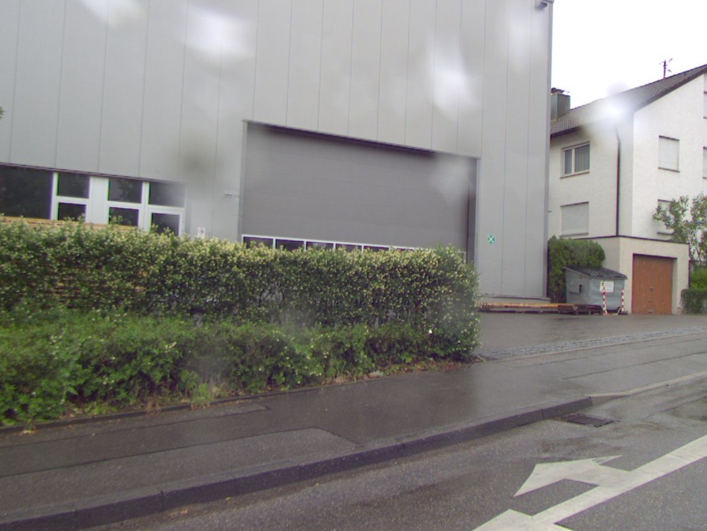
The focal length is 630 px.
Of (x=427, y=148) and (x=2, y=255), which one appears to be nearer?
(x=2, y=255)

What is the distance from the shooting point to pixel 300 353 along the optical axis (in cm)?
725

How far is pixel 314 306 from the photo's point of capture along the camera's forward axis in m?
8.27

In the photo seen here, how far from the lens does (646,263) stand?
76.8 ft

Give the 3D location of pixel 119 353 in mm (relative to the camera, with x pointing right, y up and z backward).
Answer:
(-2233, -807, -5997)

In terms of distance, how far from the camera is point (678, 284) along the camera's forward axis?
24045 millimetres

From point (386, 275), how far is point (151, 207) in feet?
32.7

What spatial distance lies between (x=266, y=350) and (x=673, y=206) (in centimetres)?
2561

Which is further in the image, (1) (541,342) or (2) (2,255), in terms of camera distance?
(1) (541,342)

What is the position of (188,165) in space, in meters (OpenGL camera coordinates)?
(-4.47, 2.59, -16.93)

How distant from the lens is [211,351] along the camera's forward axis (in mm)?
6842

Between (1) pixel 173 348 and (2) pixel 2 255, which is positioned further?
(2) pixel 2 255

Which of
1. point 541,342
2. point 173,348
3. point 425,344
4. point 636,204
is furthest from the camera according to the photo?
point 636,204

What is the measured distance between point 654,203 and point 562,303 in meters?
9.55

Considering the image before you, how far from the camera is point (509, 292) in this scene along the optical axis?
21.5 m

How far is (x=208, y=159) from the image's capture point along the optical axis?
17.2 meters

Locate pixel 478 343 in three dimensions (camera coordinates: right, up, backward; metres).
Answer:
(2.16, -1.30, -10.89)

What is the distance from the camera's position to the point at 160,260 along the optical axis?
7.33m

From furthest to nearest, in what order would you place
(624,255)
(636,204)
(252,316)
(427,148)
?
(636,204) > (624,255) > (427,148) > (252,316)

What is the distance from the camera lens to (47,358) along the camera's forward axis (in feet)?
18.7

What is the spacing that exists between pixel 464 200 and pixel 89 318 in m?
16.1

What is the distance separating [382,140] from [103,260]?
13.3m

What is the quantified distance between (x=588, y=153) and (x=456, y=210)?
464 inches
